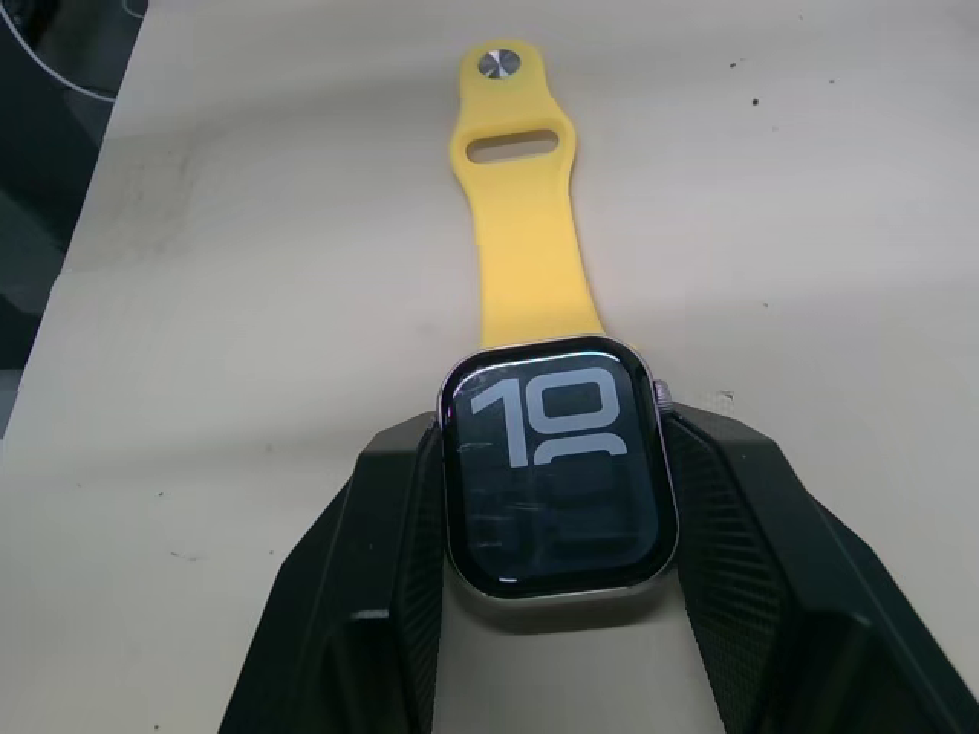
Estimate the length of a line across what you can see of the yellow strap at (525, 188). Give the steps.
Actual span ≈ 2.1 cm
Edge pixels: (468, 197), (568, 183)
Span in pixels = √((568 - 468)² + (197 - 183)²) = 101 px
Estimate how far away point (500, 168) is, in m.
0.129
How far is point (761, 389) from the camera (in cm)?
10.5
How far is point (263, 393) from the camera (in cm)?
11.4
